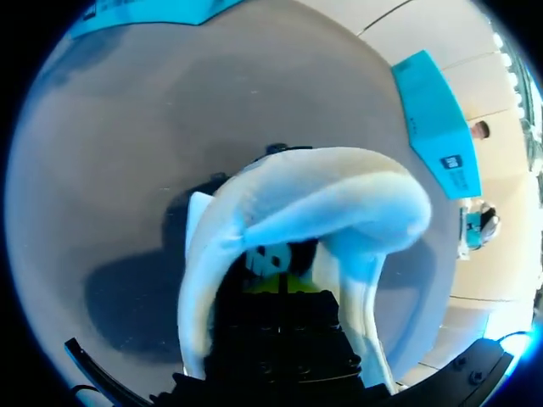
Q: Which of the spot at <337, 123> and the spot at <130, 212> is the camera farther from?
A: the spot at <337, 123>
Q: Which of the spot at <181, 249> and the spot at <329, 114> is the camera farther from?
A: the spot at <329, 114>
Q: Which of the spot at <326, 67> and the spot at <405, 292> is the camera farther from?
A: the spot at <405, 292>
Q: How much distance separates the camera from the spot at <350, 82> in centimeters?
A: around 21.2 cm
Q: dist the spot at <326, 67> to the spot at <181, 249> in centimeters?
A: around 28.0 cm
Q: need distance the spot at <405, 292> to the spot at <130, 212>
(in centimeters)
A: around 38.5 cm
